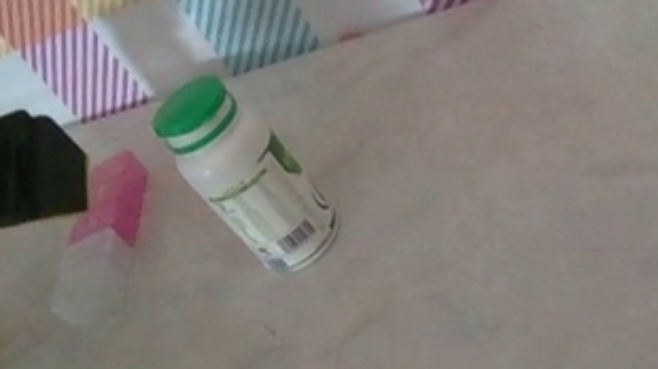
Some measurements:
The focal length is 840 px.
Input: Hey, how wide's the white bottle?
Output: 2 inches.
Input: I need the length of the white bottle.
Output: 4 inches.
